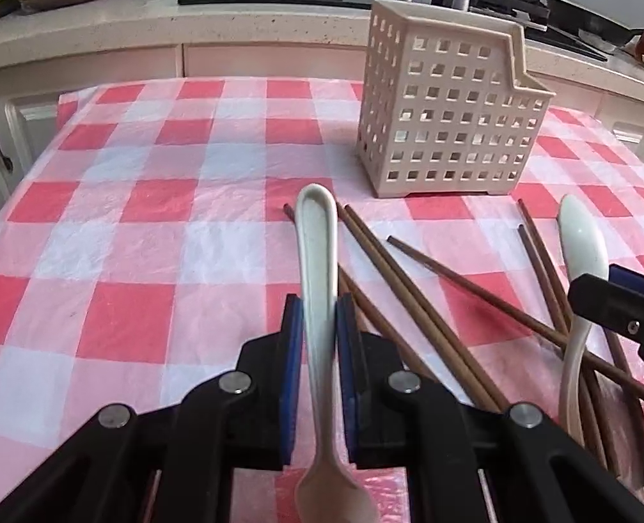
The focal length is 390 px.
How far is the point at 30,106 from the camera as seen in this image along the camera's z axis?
0.458 m

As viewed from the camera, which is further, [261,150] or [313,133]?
[313,133]

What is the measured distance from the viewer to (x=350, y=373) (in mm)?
88

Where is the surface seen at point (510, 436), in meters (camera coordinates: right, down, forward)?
(0.037, 0.036, 0.066)

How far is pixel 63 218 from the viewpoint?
0.265 metres

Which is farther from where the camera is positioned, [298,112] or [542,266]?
[298,112]

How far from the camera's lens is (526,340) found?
0.225 metres

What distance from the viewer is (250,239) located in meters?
0.270

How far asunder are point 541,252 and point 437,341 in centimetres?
13.3

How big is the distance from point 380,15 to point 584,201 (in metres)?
0.282

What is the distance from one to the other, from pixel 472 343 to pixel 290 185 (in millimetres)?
187

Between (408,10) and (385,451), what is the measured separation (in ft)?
1.044

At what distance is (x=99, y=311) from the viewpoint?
0.699 ft

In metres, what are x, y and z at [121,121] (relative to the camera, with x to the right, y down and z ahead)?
(-0.226, -0.150, 0.382)

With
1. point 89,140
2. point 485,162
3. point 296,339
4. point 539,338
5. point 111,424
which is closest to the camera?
point 111,424

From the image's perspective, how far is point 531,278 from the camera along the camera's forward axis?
26.4 cm

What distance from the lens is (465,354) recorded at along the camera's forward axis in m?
0.216

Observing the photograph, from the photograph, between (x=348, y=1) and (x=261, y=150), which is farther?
(x=348, y=1)

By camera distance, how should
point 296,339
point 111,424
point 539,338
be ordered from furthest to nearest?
point 539,338
point 296,339
point 111,424

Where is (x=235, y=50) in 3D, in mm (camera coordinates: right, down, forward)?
(-115, -271, 453)

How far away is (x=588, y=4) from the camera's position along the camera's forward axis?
35.72 inches

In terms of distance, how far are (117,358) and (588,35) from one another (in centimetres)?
111.1

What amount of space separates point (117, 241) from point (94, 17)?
40.3 cm
